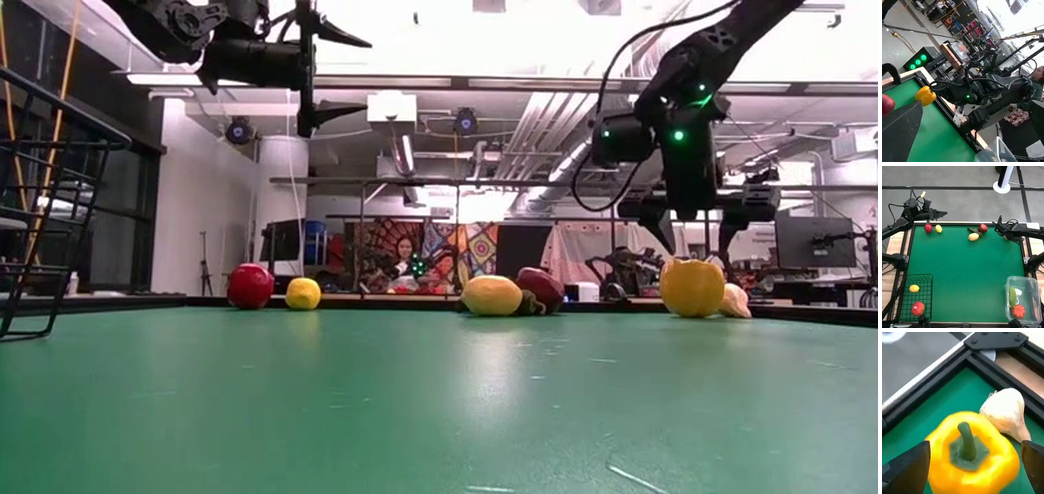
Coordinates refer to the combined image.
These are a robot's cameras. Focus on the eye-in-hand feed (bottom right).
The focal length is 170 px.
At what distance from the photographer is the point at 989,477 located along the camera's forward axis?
112 millimetres

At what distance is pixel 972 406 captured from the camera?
8.53 inches

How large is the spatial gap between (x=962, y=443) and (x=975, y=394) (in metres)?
0.118

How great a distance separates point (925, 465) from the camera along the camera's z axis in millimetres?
92

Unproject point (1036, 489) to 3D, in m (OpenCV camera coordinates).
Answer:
(0.039, 0.041, 0.088)

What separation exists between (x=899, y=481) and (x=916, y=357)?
1.485 m

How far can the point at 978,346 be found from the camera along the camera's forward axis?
0.231m

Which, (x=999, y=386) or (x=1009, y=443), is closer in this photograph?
(x=1009, y=443)

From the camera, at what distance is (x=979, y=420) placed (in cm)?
13.5

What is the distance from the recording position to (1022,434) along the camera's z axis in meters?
0.181

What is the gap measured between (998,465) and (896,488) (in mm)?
74

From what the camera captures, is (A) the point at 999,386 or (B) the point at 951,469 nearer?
(B) the point at 951,469

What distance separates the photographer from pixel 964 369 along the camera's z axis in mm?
240

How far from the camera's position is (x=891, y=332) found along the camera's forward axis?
1.575 meters

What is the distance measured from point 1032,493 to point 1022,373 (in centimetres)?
14.9

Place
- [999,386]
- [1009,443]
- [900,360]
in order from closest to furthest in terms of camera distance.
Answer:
[1009,443], [999,386], [900,360]

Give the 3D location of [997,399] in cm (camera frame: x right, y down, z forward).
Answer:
(3.5, -1.4, 17.6)
